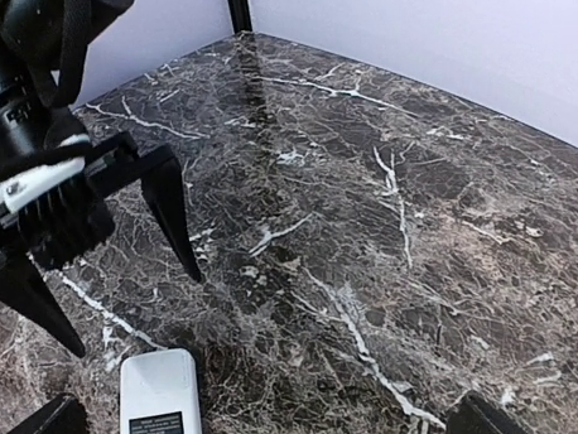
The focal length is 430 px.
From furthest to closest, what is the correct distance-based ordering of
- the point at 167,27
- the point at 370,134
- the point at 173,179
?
1. the point at 167,27
2. the point at 370,134
3. the point at 173,179

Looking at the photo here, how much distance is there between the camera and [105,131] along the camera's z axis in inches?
22.58

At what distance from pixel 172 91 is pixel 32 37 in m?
0.473

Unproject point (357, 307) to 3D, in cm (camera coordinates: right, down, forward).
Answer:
(5.2, 6.8, 32.2)

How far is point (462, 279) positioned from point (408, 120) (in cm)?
24.2

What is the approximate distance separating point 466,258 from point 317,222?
13.7cm

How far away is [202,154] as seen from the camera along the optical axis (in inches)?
19.50

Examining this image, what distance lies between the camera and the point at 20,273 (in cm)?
20.5

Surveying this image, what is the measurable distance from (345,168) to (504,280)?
20.1 centimetres

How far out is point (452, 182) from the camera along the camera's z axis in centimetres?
41.4

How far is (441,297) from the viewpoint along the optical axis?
0.319 metres

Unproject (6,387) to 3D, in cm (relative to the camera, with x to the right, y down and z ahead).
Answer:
(-23.2, 14.4, 28.7)

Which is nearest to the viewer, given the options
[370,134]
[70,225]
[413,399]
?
[70,225]

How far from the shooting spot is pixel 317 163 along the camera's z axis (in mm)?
458

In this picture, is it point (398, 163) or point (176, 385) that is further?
point (398, 163)

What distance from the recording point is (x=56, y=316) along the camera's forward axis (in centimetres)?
22.6

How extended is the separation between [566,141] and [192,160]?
46.5cm

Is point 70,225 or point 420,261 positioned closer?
point 70,225

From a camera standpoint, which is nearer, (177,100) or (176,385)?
(176,385)

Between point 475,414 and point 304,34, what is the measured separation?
76.2cm

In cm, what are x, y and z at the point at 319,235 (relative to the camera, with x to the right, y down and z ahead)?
(2.7, 1.6, 38.2)

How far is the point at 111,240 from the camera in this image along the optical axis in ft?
1.333

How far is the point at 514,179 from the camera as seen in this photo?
40.6 centimetres
